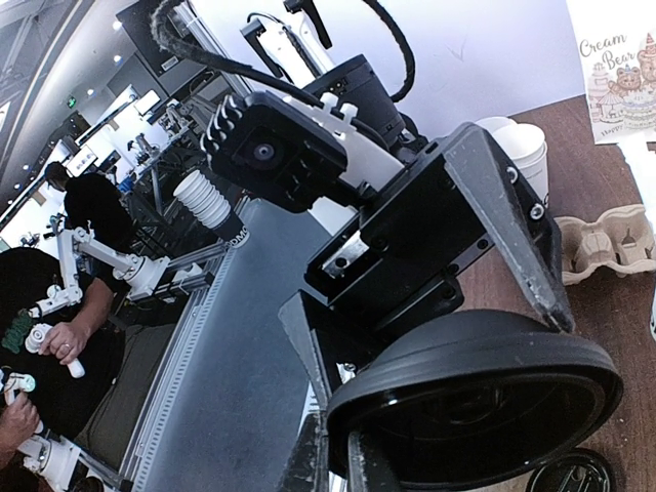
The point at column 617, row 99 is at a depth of 15.9 in.
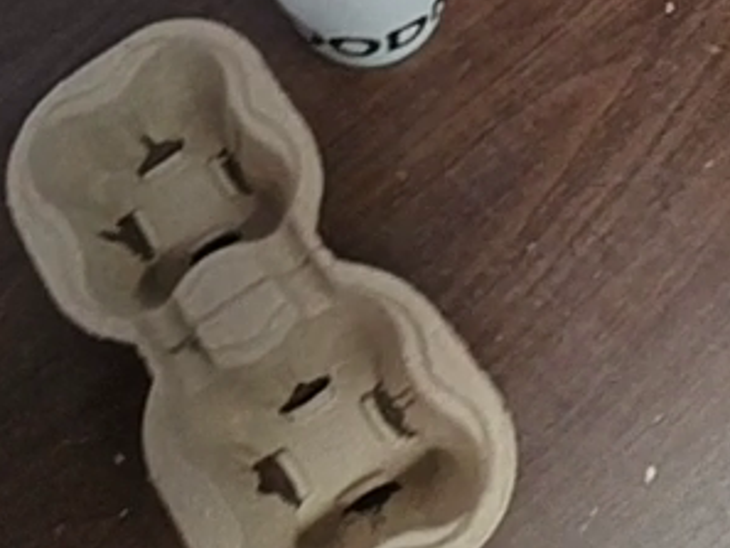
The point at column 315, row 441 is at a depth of 11.5 in.
